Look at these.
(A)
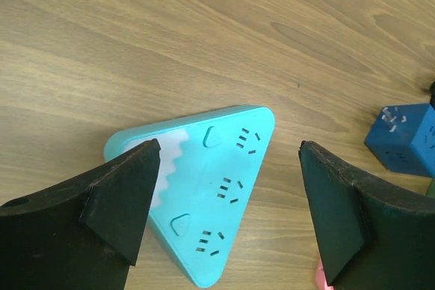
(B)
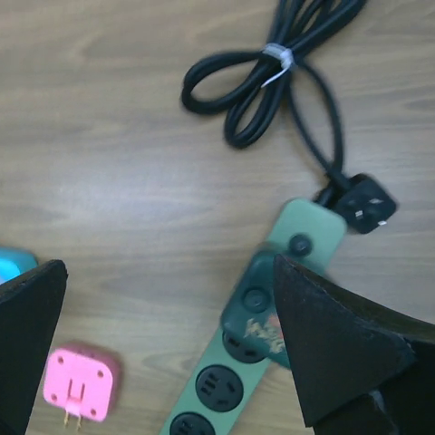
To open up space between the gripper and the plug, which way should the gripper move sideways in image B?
left

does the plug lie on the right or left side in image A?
right

